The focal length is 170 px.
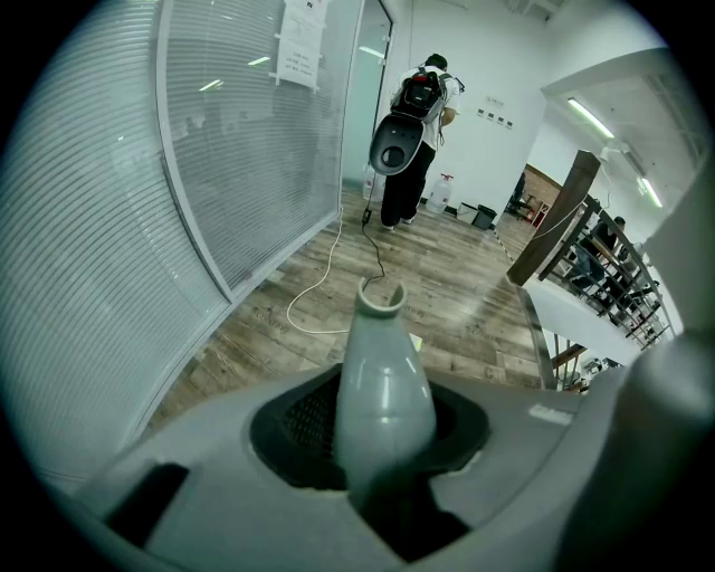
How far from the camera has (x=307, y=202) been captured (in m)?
1.239

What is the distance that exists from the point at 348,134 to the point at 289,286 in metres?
2.309

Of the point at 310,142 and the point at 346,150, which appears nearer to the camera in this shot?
the point at 310,142

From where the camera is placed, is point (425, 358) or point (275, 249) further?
point (275, 249)

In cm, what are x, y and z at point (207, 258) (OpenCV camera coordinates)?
(-70.5, -11.5, 60.8)

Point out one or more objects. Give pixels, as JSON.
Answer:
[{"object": "backpack", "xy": [411, 134]}]

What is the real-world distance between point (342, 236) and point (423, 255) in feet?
2.489

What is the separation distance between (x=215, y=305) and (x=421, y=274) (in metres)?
1.387

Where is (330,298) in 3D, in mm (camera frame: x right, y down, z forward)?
(-191, 91, 1004)

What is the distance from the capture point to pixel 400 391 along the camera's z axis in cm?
7.3

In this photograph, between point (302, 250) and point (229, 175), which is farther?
point (302, 250)

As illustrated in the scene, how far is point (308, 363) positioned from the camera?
727 millimetres

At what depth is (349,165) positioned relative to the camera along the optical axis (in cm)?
223.5

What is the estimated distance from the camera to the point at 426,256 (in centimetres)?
144.6

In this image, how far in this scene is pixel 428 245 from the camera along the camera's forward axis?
1593mm

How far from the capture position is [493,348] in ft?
2.843

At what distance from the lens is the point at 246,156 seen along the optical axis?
0.612 meters

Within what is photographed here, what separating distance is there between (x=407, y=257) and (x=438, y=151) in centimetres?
181.1
